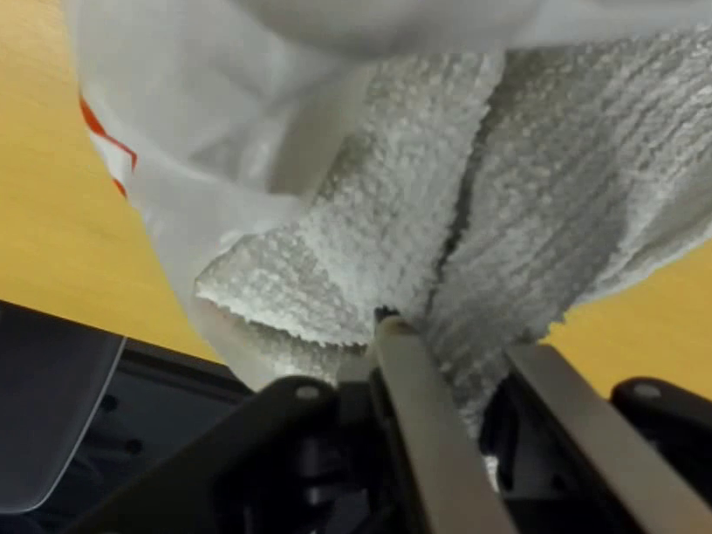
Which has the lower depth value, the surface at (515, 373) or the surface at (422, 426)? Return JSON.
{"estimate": "surface at (422, 426)"}
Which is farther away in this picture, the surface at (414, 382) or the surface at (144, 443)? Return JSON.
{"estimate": "surface at (144, 443)"}
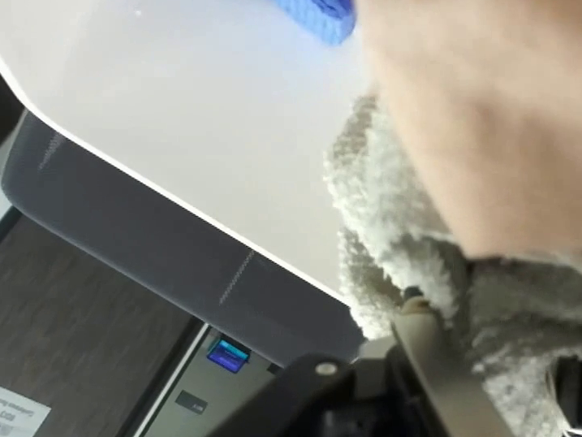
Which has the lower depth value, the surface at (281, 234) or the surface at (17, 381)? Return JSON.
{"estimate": "surface at (281, 234)"}
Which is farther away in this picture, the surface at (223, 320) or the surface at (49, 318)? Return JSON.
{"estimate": "surface at (49, 318)"}
